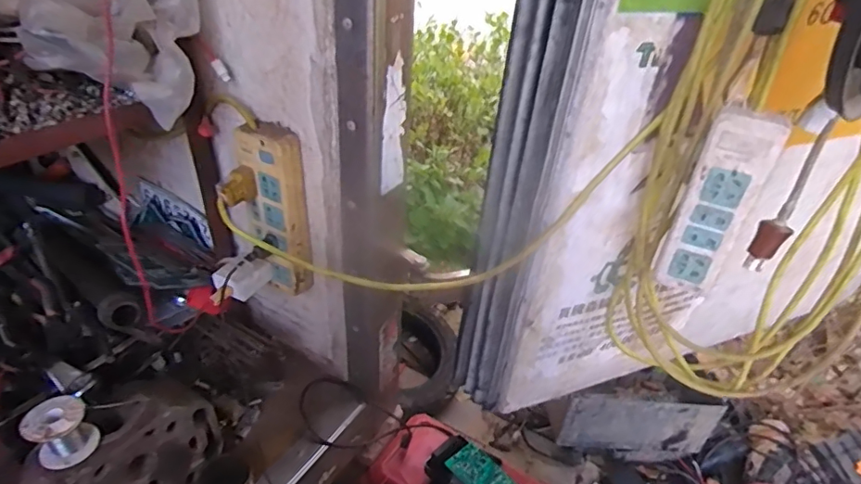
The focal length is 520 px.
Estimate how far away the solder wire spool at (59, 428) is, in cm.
54.6
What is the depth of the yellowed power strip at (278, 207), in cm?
68.5
